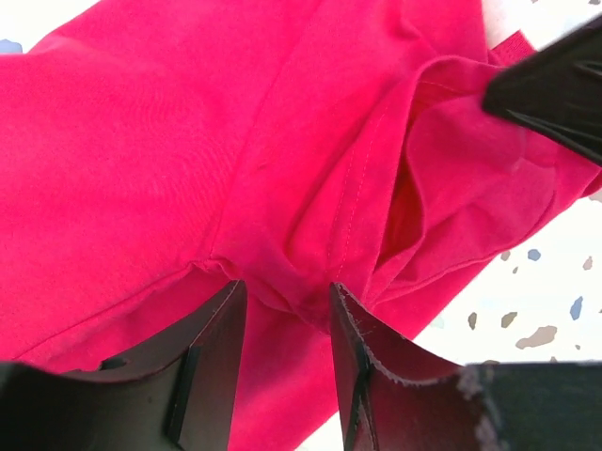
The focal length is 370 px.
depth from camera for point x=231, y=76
15.3cm.
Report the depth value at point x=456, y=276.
Around 20.0cm.
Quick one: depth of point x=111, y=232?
The camera is 14.6cm from point x=111, y=232.
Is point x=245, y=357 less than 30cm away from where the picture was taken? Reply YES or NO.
YES
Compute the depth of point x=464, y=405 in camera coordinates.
I'd estimate 3.4cm.
